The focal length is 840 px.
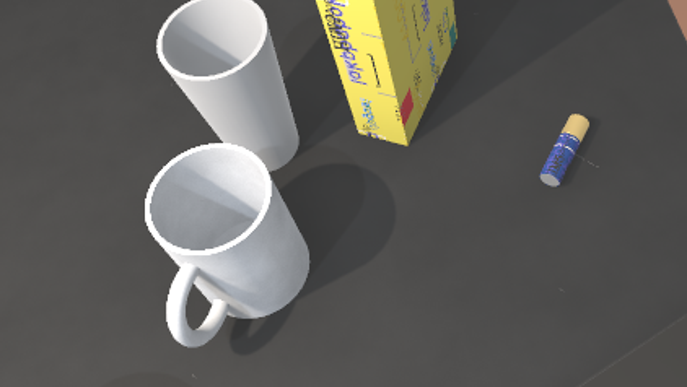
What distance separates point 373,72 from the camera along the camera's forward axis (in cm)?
51.3

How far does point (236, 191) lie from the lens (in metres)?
0.530

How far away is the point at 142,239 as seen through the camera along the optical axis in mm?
576

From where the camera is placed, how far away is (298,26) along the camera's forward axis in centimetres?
64.7

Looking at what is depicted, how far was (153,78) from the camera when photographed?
648 mm

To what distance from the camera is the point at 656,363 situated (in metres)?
0.453
